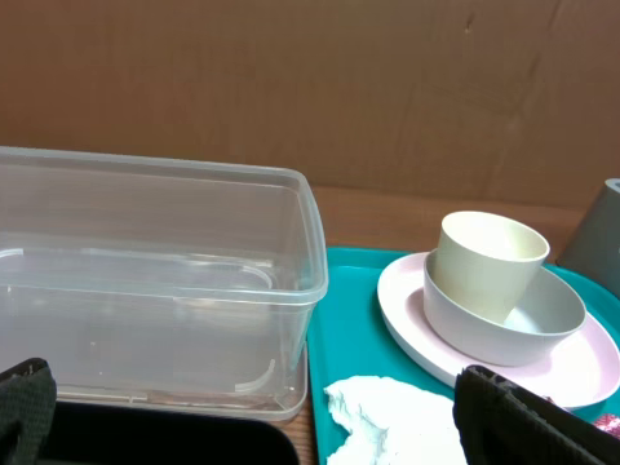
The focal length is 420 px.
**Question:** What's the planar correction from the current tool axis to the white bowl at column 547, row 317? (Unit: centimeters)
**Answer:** 23.7 cm to the right; 13.9 cm down

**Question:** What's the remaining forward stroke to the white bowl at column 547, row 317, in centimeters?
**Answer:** 20.5 cm

